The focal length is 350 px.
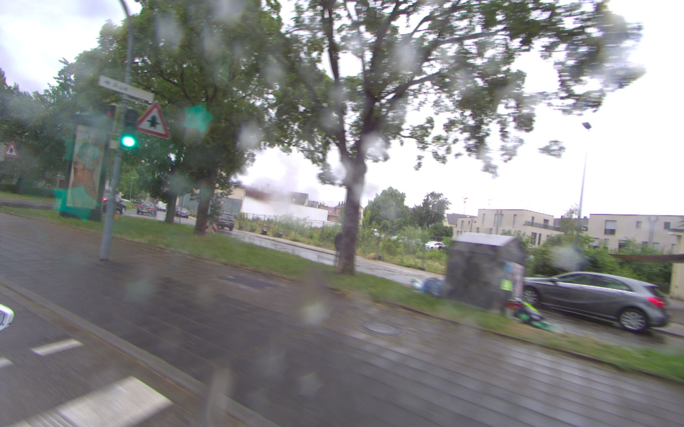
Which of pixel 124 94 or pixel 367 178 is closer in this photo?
pixel 124 94

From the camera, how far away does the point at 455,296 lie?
7973mm

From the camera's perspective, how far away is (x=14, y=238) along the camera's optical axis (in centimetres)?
886

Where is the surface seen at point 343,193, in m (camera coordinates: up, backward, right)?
(0.75, -9.27, 0.01)

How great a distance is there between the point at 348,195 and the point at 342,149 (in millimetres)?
1169

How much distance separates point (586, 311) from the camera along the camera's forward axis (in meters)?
10.5

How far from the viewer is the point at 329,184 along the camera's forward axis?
29.7 feet

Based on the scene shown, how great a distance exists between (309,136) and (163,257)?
16.3ft

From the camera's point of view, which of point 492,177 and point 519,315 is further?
point 492,177

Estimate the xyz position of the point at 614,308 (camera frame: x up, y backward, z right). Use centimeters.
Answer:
(-235, -1002, 772)

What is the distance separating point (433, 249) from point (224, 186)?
32335mm

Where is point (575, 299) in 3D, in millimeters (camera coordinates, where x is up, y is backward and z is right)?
(-2249, -10727, 7079)

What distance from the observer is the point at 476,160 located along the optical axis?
875 cm

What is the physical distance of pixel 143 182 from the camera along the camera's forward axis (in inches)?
883

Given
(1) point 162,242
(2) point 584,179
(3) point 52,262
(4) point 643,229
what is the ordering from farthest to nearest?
(4) point 643,229 > (2) point 584,179 > (1) point 162,242 > (3) point 52,262

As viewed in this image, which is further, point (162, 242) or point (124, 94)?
point (162, 242)

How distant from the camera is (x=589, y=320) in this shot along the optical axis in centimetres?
1059

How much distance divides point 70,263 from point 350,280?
5761 mm

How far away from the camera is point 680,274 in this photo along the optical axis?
69.7 feet

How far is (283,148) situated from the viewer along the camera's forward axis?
61.6 feet

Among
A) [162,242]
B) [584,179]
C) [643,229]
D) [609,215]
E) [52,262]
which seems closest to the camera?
[52,262]

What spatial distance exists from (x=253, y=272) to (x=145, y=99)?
4.41 meters

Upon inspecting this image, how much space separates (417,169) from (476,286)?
6.92 meters
